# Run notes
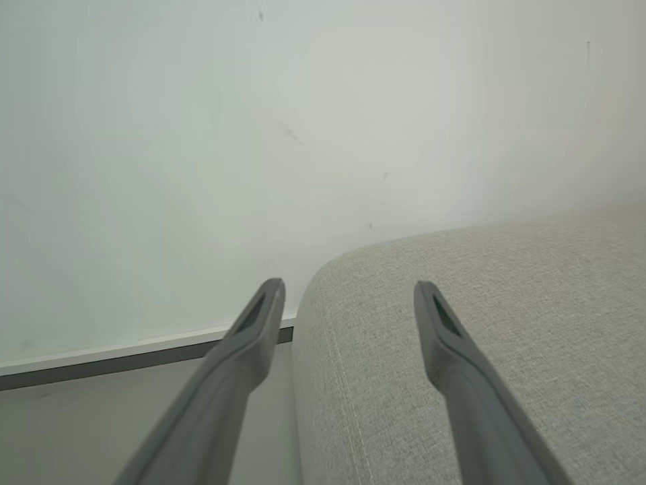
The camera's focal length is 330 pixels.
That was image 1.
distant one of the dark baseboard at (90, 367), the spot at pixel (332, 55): the dark baseboard at (90, 367)
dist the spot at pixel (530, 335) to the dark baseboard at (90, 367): 31.2 inches
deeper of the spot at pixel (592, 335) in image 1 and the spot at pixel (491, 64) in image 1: the spot at pixel (491, 64) in image 1
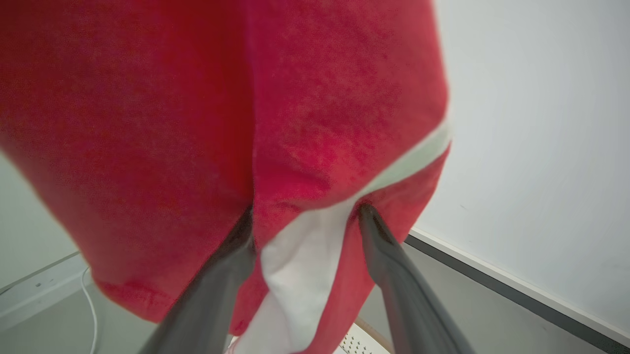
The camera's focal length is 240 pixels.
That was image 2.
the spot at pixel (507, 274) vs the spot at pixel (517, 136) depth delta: 4.9 inches
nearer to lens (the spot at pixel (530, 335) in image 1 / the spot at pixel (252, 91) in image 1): the spot at pixel (530, 335) in image 1
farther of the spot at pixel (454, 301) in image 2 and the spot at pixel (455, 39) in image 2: the spot at pixel (454, 301) in image 2
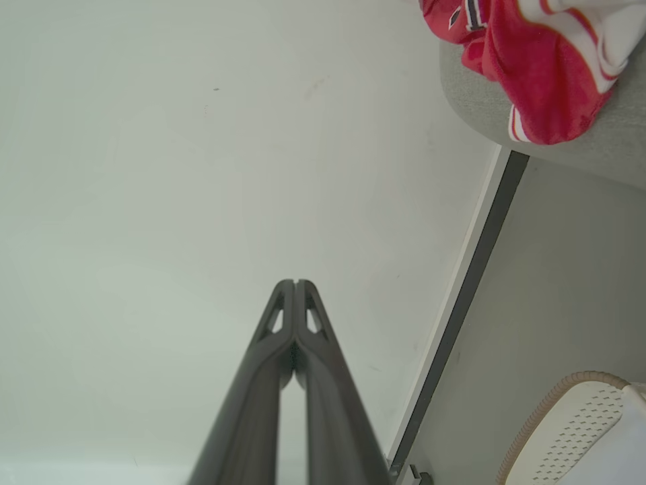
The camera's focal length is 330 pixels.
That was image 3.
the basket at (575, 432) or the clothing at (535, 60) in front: the clothing
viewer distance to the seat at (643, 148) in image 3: 7.1 inches
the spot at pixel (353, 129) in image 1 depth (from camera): 21.8 inches
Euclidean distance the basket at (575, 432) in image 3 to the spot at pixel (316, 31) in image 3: 26.4 inches
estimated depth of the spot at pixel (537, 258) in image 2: 20.0 inches
